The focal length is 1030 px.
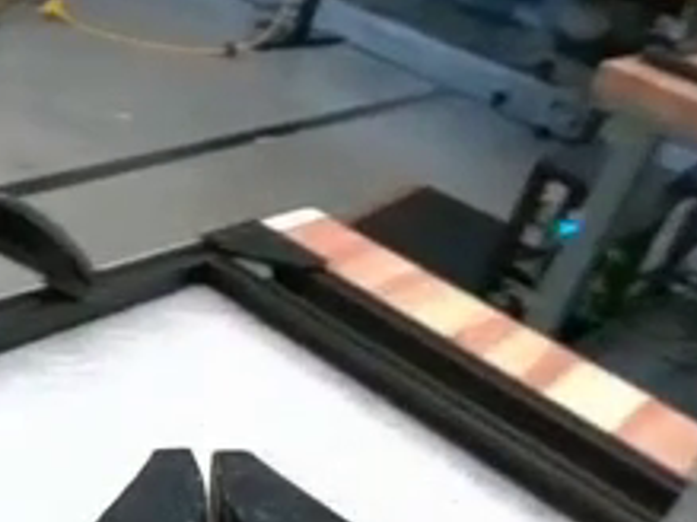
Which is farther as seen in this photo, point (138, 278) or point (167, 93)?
point (167, 93)

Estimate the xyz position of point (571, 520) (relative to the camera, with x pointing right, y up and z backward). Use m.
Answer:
(0.106, -0.129, -0.539)

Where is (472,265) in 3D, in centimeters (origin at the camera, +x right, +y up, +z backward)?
(29.0, -1.6, -270.3)

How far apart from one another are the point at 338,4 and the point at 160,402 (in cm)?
392.6

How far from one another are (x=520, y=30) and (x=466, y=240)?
5.111 feet

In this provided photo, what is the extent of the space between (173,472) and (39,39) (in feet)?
12.240

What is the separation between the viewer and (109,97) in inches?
128.89

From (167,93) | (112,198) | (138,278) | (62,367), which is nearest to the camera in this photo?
(62,367)

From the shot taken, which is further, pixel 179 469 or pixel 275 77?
pixel 275 77

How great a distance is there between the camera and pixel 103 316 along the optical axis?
0.553 metres

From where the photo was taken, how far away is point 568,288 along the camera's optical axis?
1.980 m

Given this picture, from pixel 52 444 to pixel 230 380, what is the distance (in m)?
0.125

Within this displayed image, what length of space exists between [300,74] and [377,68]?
0.498m

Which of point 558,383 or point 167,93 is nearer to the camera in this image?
point 558,383

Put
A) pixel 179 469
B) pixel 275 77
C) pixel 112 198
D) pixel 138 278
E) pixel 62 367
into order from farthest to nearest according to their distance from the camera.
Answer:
pixel 275 77
pixel 112 198
pixel 138 278
pixel 62 367
pixel 179 469

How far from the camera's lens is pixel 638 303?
2.706 meters

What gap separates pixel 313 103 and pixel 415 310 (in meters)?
3.131

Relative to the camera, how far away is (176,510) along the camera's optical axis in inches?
3.41

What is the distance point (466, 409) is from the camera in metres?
0.572

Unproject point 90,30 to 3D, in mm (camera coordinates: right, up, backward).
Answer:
(-951, 855, -3746)

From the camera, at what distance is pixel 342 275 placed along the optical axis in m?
0.675

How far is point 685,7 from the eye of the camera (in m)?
3.479

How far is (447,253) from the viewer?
9.008ft
